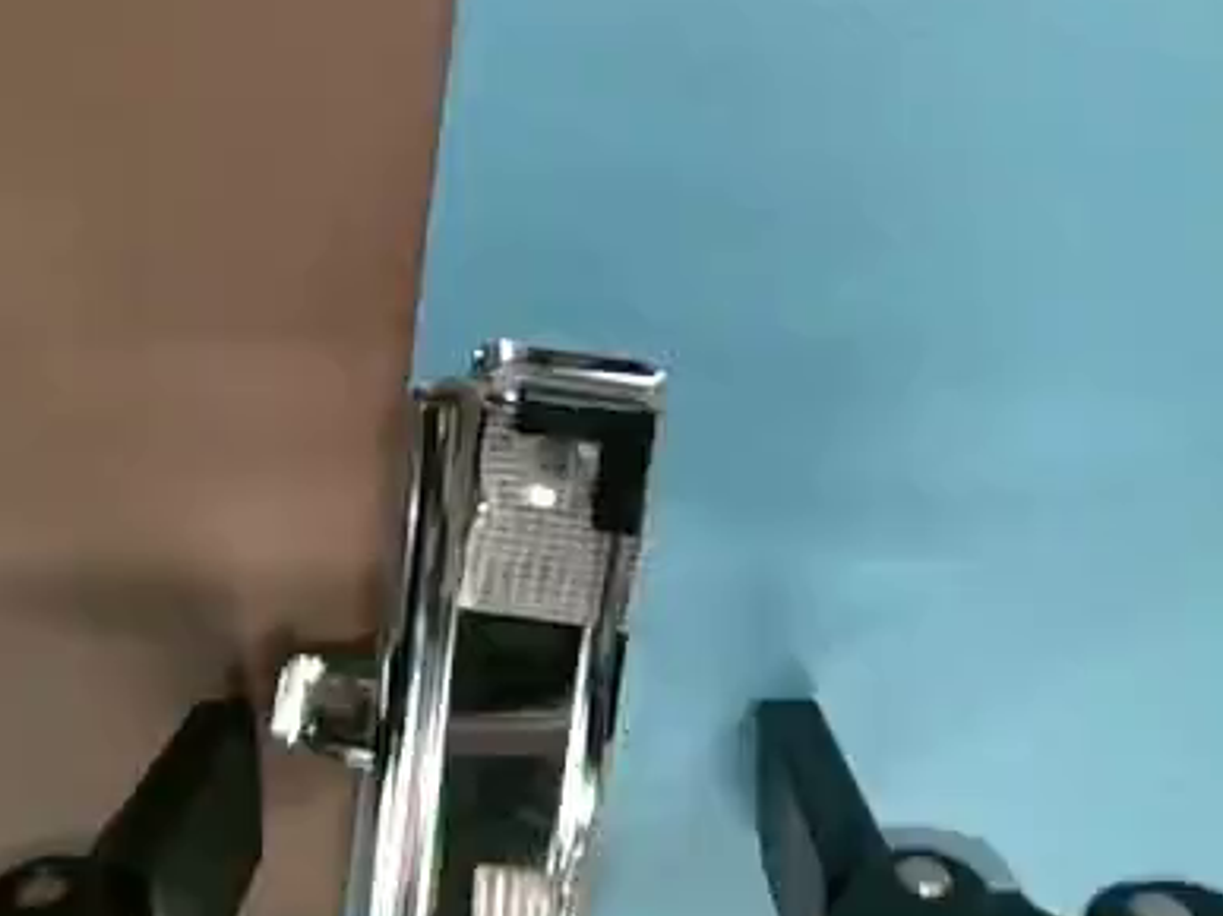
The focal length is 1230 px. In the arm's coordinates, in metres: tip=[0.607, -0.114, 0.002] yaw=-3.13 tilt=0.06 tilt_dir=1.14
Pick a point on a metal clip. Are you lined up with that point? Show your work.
Metal clip: at (516, 585)
Going straight down, the gripper lands at: (515, 733)
Offset right in the picture ~ 0.001 m
Offset up in the picture ~ 0.025 m
Picture right, in the arm's axes = (cos(yaw), sin(yaw)) = (cos(-3.13), sin(-3.13)) = (-1.000, -0.012)
Picture up, in the arm's axes = (-sin(yaw), cos(yaw)) = (0.012, -1.000)
Move = offset right * picture right + offset up * picture up = 0.001 * (-1.000, -0.012) + 0.025 * (0.012, -1.000) = (-0.001, -0.025) m
Target = tip + move = (0.607, -0.114) + (-0.001, -0.025) = (0.606, -0.139) m
Distance to move = sqrt((-0.001)**2 + (-0.025)**2) = 0.025 m
Lined up (within 0.02 m)? 0.025 >= 0.02, so no
